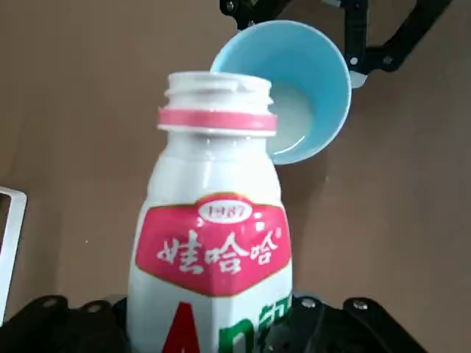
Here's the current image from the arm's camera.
Q1. A helper must lay a rope straight from the camera to one object. Which requires the longest rope, the blue ceramic cup or the bottle at pixel (x=211, y=276)? Return JSON.
A1. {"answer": "the blue ceramic cup"}

Q2. Considering only the blue ceramic cup and the bottle at pixel (x=211, y=276), is the bottle at pixel (x=211, y=276) in the foreground or the background? Return JSON.
A2. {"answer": "the foreground"}

Q3. If the column index for the bottle at pixel (x=211, y=276) were accidentally copied from the blue ceramic cup, would it be too large or too small, with columns numbered left to right? Return JSON.
A3. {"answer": "too large"}

Q4. If a pointer landed on the blue ceramic cup when it was meant for the bottle at pixel (x=211, y=276), which direction would correct it, left or right? Return JSON.
A4. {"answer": "left"}

